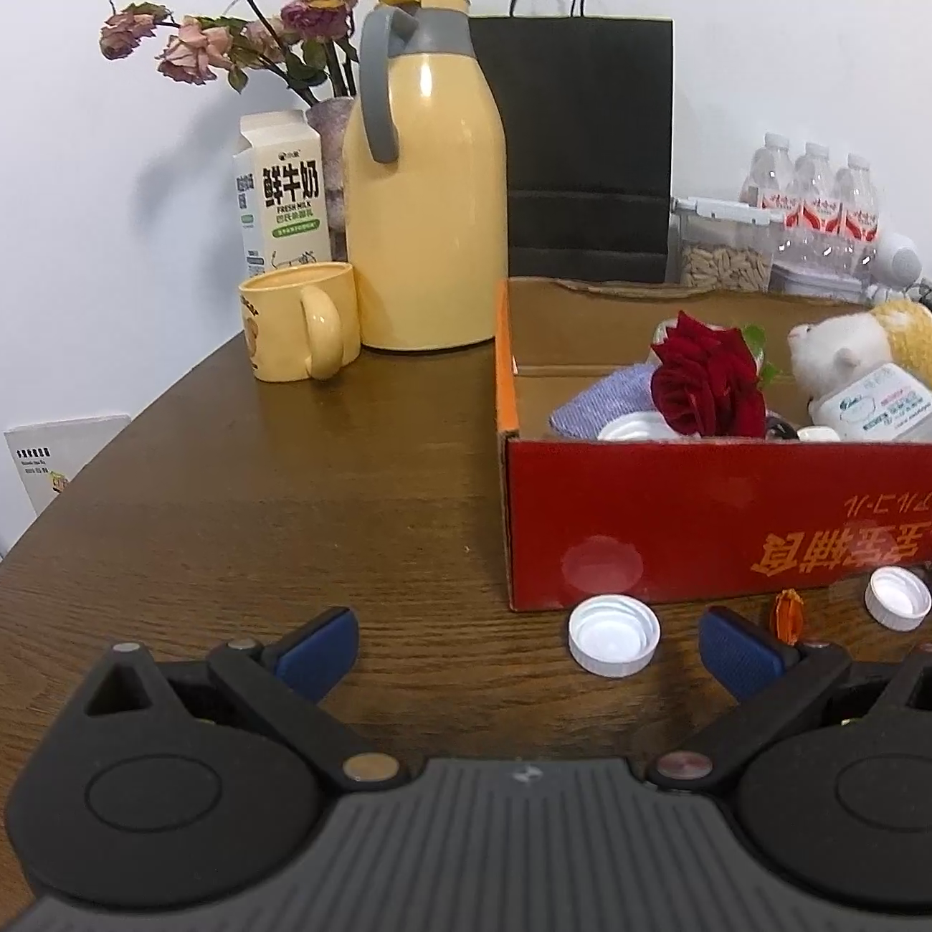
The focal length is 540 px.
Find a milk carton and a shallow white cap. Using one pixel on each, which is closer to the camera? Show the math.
Milk carton: pixel (280, 150), depth ≈ 38.5 cm
Shallow white cap: pixel (614, 632), depth ≈ 16.8 cm
Compare the depths: 16.8 < 38.5
Closer: shallow white cap
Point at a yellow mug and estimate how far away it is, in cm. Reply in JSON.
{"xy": [300, 315], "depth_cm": 34.3}
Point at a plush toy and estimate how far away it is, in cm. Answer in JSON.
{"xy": [834, 350], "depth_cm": 26.9}
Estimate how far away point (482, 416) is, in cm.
31.8
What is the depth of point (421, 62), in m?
0.308
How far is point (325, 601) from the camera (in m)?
0.190
